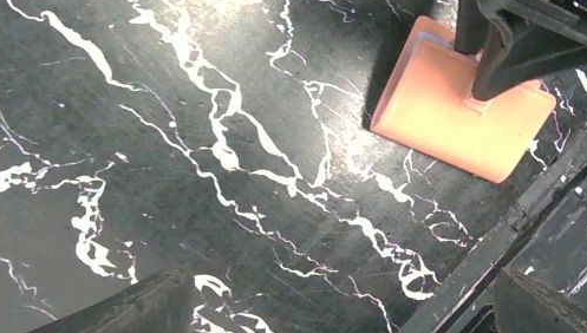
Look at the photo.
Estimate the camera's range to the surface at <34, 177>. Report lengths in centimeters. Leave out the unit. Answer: 33.0
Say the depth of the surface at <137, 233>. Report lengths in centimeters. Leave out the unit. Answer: 34.3
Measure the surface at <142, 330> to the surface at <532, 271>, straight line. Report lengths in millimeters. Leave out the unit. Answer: 364
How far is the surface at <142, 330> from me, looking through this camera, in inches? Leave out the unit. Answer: 4.5
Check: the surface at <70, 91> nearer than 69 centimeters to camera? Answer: Yes.
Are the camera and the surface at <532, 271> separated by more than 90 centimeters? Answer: No.
